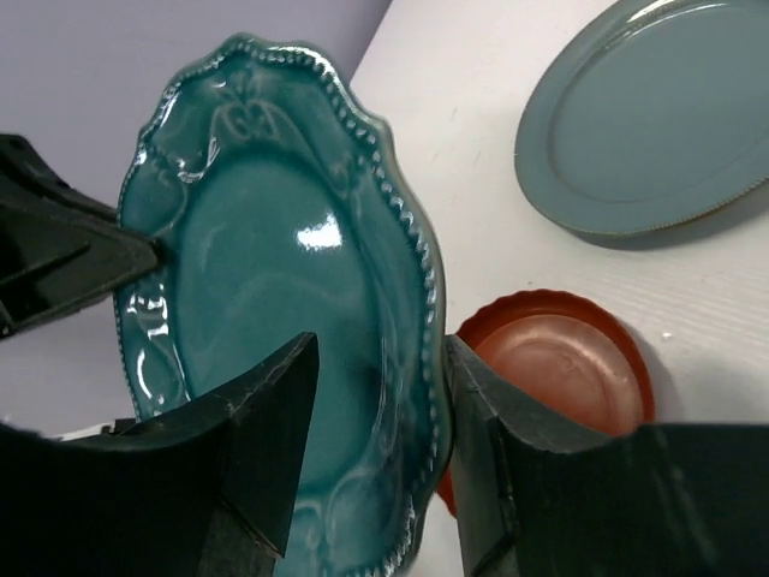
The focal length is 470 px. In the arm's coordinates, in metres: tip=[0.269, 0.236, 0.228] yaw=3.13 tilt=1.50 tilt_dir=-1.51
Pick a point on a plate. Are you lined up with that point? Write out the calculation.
Plate: pixel (264, 241)
Spot straight below the gripper: (376, 345)
Gap right in the picture ≈ -0.040 m
Gap up in the picture ≈ 0.051 m
Picture right, in the arm's axes = (cos(yaw), sin(yaw)) = (cos(3.13), sin(3.13)) = (-1.000, 0.012)
Picture up, in the arm's axes = (-sin(yaw), cos(yaw)) = (-0.012, -1.000)
Move = gap right × picture right + gap up × picture up = -0.040 × (-1.000, 0.012) + 0.051 × (-0.012, -1.000) = (0.039, -0.051) m
Target = tip + move = (0.269, 0.236) + (0.039, -0.051) = (0.308, 0.185) m
Distance to move = √(0.039² + (-0.051)²) = 0.064 m
Lined up (within 0.02 m)? 0.064 ≥ 0.02, so no
